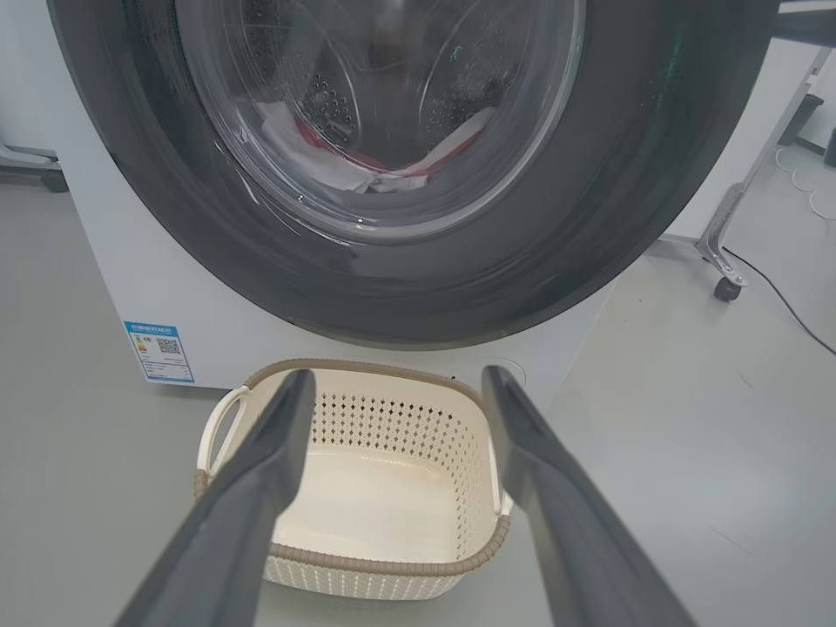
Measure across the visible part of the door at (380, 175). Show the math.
Real size ≈ 41.1 cm
Edge pixels: (124, 175), (706, 175)
Size in the image = 706 − 124 = 582 px
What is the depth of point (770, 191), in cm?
153.9
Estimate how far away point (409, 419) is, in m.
0.480
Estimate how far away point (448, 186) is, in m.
0.387
